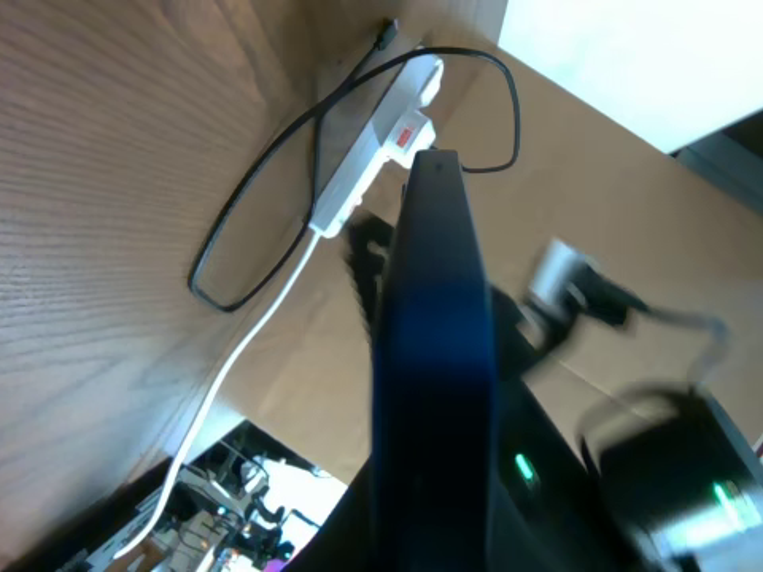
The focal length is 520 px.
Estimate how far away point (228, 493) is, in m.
2.457
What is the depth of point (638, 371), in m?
0.929
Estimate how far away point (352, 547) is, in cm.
6.7
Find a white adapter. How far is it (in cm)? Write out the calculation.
Pixel: (398, 134)
Edges: (333, 236), (443, 65)
Size in pixels = √((443 - 333)² + (236 - 65)²) = 203 px
True size ≈ 20.4 cm
Depth = focal length · true size / size in pixels = 520 · 20.4 / 203 = 52.3 cm
